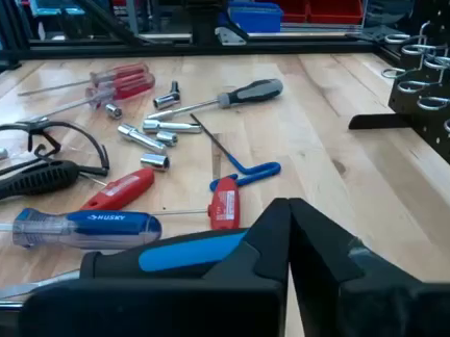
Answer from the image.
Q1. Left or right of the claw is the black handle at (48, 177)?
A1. Left.

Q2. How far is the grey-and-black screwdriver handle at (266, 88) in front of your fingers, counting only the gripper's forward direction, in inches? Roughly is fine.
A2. About 16in.

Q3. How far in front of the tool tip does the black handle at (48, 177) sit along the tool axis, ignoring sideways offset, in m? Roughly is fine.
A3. About 0.18m.

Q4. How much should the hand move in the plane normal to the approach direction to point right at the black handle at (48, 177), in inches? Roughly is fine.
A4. Left: 8in; down: 3in.

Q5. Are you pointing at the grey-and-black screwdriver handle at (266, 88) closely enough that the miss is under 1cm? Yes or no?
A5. No.

